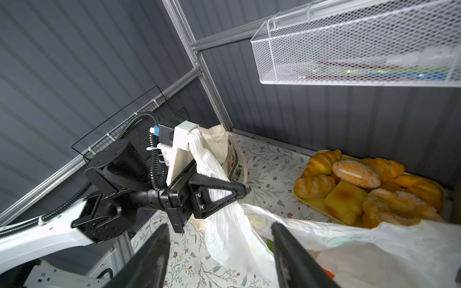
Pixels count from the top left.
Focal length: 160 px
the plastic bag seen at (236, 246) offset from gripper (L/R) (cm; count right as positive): 2.3
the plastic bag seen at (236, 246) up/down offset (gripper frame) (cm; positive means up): -15.6
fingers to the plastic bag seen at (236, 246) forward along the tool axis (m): 0.088
